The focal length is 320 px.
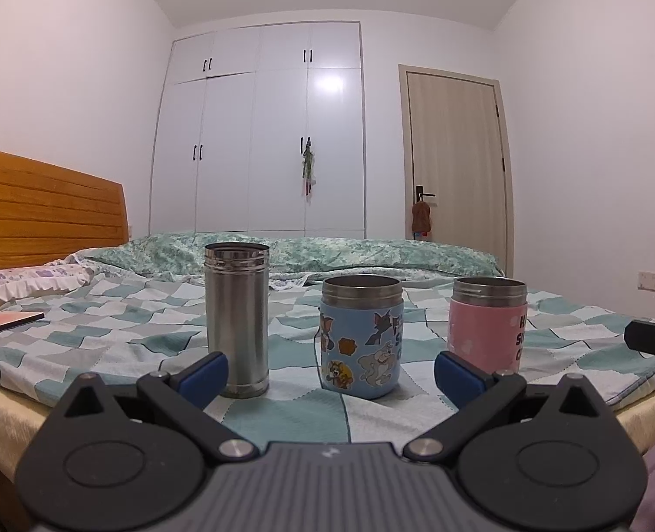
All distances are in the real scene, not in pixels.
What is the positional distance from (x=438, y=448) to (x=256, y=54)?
9.758ft

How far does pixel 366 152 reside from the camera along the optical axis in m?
2.34

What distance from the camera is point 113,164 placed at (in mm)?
1843

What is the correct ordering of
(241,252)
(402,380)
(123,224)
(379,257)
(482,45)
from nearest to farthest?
(241,252) → (402,380) → (379,257) → (123,224) → (482,45)

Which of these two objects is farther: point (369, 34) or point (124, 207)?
point (369, 34)

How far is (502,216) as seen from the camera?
7.732 ft

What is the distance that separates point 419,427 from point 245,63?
2.90m

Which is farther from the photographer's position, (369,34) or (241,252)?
(369,34)

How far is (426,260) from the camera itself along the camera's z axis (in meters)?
1.16

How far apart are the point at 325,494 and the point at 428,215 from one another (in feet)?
7.99

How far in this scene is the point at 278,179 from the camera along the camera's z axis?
2361 millimetres

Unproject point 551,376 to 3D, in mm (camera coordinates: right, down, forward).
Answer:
(250, 122, 283)

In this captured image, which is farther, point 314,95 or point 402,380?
point 314,95

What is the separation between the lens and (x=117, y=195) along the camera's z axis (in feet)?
6.03

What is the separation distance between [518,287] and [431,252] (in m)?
0.96

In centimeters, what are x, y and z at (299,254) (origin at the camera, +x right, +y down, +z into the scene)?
(-10.4, -4.3, 121.9)

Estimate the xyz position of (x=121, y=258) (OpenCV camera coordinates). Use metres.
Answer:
(-0.864, -0.035, 1.162)

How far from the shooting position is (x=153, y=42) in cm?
199.3

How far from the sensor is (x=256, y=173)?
2.36m

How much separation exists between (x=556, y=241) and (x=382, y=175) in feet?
4.50

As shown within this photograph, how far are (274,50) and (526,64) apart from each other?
2090 mm

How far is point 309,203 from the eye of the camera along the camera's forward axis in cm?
236.8

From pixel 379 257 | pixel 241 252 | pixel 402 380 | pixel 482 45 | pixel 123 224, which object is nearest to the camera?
pixel 241 252
